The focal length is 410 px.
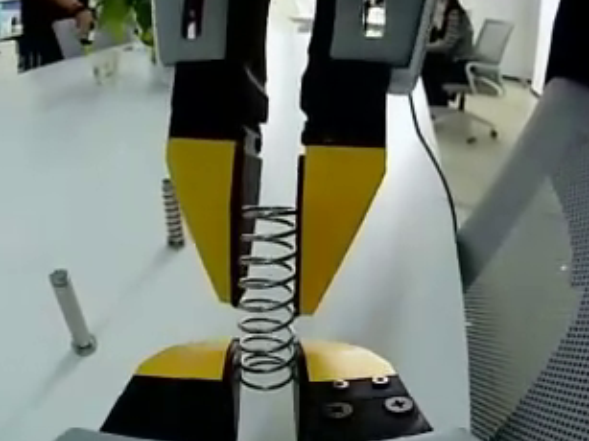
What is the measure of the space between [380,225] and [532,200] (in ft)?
0.46

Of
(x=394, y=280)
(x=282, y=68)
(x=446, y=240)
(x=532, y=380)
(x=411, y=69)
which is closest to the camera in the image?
(x=411, y=69)

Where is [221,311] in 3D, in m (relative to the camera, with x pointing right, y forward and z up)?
(-0.047, 0.263, -0.062)

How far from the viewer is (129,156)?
480 mm

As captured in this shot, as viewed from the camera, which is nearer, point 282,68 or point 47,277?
point 47,277

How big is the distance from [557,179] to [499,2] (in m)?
4.98

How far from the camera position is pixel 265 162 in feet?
1.58

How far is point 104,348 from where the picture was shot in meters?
0.22

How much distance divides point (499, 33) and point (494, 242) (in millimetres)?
3372

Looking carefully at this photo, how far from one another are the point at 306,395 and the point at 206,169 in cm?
6.2

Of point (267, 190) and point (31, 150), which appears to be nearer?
point (267, 190)

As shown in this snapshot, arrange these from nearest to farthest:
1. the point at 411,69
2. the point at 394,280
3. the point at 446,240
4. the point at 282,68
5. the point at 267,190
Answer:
1. the point at 411,69
2. the point at 394,280
3. the point at 446,240
4. the point at 267,190
5. the point at 282,68

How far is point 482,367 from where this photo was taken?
239 mm

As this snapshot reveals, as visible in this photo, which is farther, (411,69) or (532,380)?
(532,380)

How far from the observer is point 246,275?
4.34 inches

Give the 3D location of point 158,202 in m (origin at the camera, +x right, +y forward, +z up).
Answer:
(-0.134, 0.383, 0.016)

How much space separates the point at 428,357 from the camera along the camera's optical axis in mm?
234

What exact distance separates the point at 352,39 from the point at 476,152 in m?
2.69

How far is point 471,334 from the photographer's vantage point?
27.4 cm

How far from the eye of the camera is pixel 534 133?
10.94 inches

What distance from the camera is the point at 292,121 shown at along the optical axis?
0.62 meters

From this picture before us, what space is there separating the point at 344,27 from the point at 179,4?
0.05 m

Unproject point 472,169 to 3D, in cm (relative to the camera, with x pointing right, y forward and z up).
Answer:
(107.0, 223.7, 27.0)
